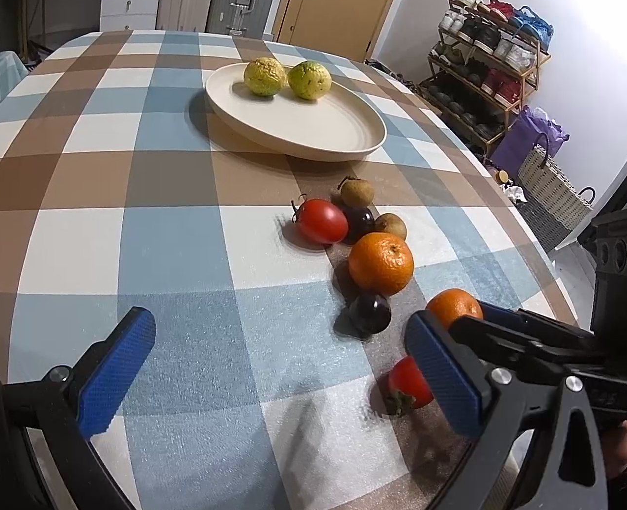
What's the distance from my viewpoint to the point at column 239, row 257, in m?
0.179m
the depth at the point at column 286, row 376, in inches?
5.8in
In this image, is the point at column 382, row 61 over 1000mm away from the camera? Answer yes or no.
Yes
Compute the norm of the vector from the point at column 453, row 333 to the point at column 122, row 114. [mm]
314mm
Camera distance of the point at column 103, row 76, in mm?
251mm
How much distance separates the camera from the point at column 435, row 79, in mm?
1598mm
